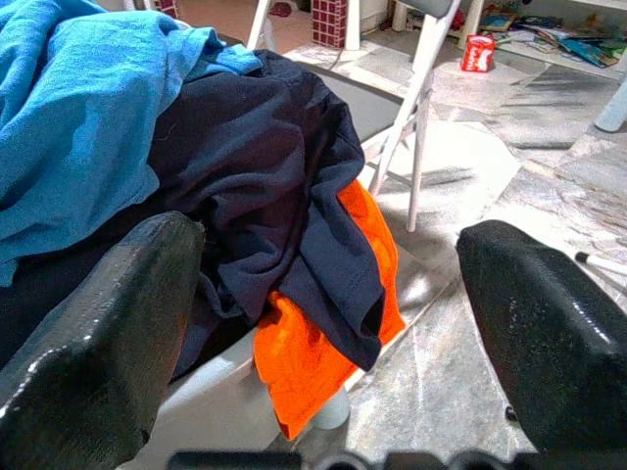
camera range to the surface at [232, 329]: 23.4 cm
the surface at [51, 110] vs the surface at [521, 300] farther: the surface at [51, 110]
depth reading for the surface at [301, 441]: 72.5 cm
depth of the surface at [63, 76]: 17.2 cm
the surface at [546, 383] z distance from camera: 6.8 cm
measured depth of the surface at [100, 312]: 6.1 cm
